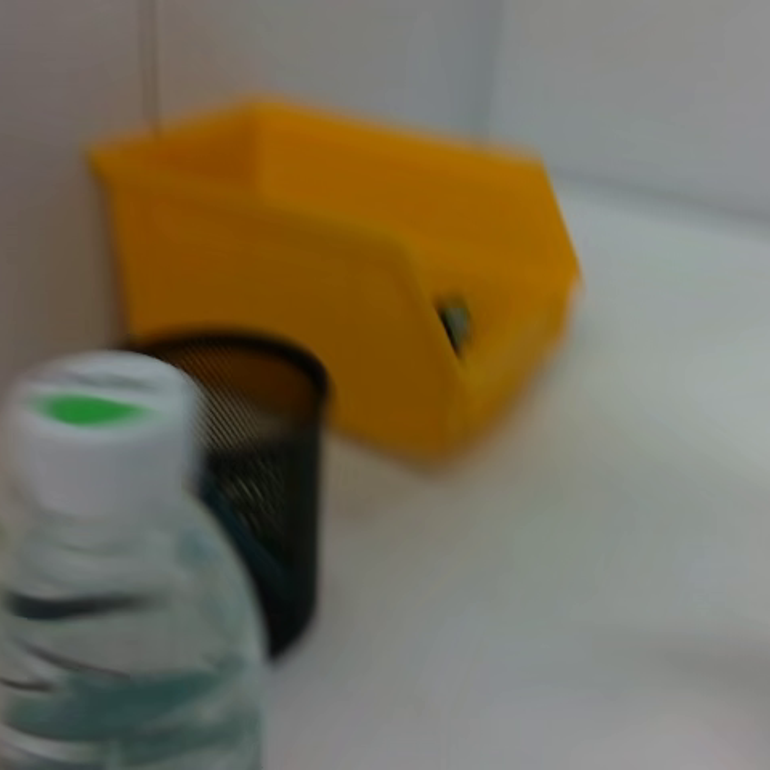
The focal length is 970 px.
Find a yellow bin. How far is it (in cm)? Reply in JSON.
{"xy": [302, 225], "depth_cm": 42.9}
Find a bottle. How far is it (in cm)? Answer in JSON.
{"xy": [127, 645], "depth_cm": 18.9}
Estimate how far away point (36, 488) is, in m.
0.180
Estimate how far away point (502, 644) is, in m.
0.375
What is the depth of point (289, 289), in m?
0.453
